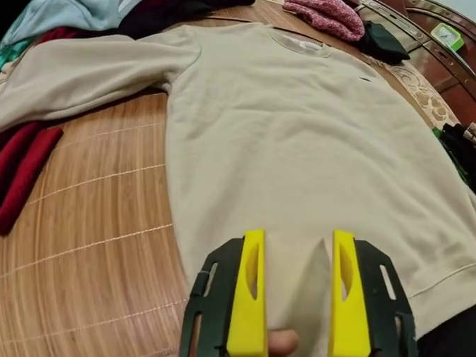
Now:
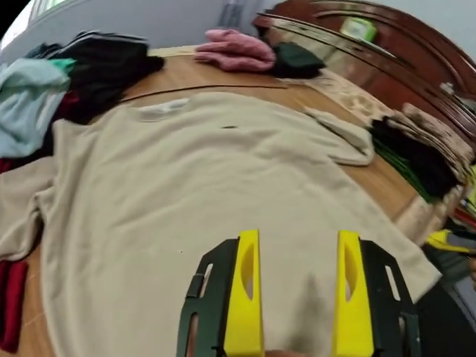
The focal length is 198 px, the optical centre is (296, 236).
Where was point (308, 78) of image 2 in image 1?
[389, 63]
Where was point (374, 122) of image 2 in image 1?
[446, 127]
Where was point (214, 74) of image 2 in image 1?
[303, 26]
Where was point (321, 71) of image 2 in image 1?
[403, 61]
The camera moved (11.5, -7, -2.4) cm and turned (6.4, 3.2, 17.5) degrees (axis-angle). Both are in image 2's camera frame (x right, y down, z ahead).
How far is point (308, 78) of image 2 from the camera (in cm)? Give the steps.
Same point in image 1: (389, 63)
Lens distortion: too large to triangulate
Estimated depth: about 104.5 cm
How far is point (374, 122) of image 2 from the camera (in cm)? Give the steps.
Same point in image 1: (446, 127)
Lens distortion: too large to triangulate
Estimated depth: about 73.9 cm
